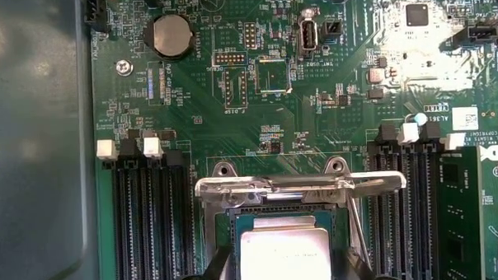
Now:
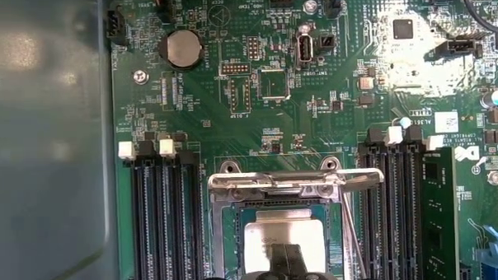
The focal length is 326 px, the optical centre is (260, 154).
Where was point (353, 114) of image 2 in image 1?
[361, 110]
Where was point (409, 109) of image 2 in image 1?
[424, 104]
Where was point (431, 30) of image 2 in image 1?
[448, 16]
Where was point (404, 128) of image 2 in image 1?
[419, 125]
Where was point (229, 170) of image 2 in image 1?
[223, 172]
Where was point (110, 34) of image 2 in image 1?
[88, 18]
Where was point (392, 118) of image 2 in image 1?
[405, 114]
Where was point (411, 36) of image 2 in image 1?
[425, 23]
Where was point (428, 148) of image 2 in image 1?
[447, 148]
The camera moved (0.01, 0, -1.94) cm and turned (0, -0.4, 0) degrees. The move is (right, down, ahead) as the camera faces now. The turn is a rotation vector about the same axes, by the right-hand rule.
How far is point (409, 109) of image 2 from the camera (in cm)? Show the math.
Match in image 1: (424, 104)
Lens distortion: small
Corrected for the turn = (424, 104) rotated by (0, 0.4, 0) degrees = (427, 104)
Disparity in x = 427 - 409 = 18 px
Pixels from centre = 427 - 260 = 167 px
Depth = (focal length * move right - pixels from centre * move ahead) / disparity = (326 * 0.01 - 167 * (-1.94)) / 18 = (3.26 - (-323.98)) / 18 = 327.24 / 18 = 18.2 cm
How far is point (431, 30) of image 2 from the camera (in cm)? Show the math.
Match in image 1: (448, 16)
Lens distortion: small
Corrected for the turn = (448, 16) rotated by (0, 0.4, 0) degrees = (451, 15)
Disparity in x = 451 - 431 = 20 px
Pixels from centre = 451 - 260 = 191 px
Depth = (focal length * move right - pixels from centre * move ahead) / disparity = (326 * 0.01 - 191 * (-1.94)) / 20 = (3.26 - (-370.54)) / 20 = 373.8 / 20 = 18.7 cm
